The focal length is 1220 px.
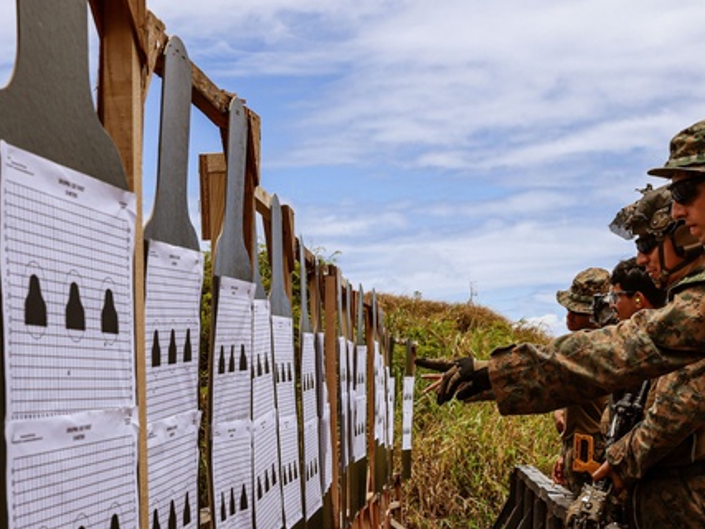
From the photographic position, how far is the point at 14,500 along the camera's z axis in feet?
5.79

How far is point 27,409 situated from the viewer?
1813 millimetres

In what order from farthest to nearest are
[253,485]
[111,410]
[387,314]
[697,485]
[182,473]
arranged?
[387,314] → [697,485] → [253,485] → [182,473] → [111,410]

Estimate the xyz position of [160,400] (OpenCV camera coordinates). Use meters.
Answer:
(-0.40, 0.28, 2.53)

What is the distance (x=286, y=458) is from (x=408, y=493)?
10.8 metres

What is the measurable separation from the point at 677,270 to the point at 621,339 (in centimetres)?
174

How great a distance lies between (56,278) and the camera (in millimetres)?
1943

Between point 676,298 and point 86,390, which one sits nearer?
point 86,390

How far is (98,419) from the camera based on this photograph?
2.09 m

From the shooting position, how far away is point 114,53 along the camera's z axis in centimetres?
243

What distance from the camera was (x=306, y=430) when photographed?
508 cm

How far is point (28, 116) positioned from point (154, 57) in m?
0.68

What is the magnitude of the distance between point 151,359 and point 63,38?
705 mm

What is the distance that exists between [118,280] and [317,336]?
329 centimetres

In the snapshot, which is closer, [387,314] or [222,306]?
[222,306]

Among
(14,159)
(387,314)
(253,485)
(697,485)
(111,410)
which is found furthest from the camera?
(387,314)

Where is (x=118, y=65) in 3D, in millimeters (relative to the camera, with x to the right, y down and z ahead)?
(-452, -382, 2425)

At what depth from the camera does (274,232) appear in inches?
164

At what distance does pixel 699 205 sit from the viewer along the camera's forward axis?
14.7ft

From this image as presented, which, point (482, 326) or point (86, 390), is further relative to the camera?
point (482, 326)

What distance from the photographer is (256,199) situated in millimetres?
3840

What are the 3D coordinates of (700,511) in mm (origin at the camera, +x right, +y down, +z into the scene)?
(1585, 1121, 5436)

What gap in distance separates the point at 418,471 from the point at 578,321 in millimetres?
6372
